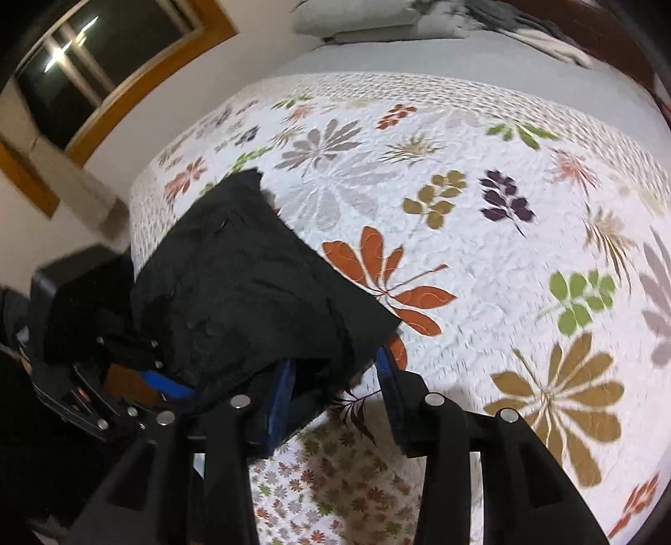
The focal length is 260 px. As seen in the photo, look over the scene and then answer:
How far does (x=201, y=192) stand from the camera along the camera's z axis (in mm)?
476

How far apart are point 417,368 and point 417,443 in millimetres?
120

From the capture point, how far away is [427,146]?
30.4cm

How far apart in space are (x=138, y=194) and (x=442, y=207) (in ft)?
3.146

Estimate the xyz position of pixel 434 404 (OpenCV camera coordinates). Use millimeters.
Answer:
(33, 39, 74)

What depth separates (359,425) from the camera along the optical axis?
6.77 inches

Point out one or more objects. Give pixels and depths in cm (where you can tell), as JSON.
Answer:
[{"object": "quilt", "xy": [482, 260], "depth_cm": 20.0}, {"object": "pants", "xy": [251, 293]}, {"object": "wood-framed window", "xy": [105, 55]}]

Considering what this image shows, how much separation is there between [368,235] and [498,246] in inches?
5.16

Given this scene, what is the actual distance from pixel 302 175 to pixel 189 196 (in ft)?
0.980

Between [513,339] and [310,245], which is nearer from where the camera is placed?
[513,339]

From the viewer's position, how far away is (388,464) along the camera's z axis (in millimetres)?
149

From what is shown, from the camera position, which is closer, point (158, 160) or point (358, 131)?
point (358, 131)

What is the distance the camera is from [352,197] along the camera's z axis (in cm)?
29.9

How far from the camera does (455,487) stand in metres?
0.043

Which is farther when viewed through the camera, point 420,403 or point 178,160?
point 178,160

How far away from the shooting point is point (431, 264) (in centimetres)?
21.7

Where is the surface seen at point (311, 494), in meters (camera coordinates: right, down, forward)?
(-0.019, 0.168, 0.157)

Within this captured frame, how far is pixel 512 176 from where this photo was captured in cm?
22.8
